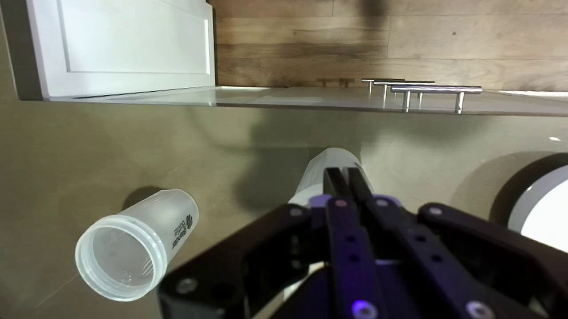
1. Pick the farther one: the point at (138, 78) or the point at (530, 43).
The point at (530, 43)
2. Tell me the distance from the camera to the point at (474, 187). Use m.
0.394 m
3. Say the depth of the point at (339, 43). Use m.
1.235 m
4. In this picture, how far from the camera is the point at (235, 50) in m?
1.285 m
5. Let me know the depth of the point at (514, 35). Use m.
1.161 m
6. Are the camera and the point at (513, 26) separated by more than 0.7 m? Answer yes or no.
Yes
7. Distance, the point at (530, 43) to the point at (339, 43) in m?
0.676 m
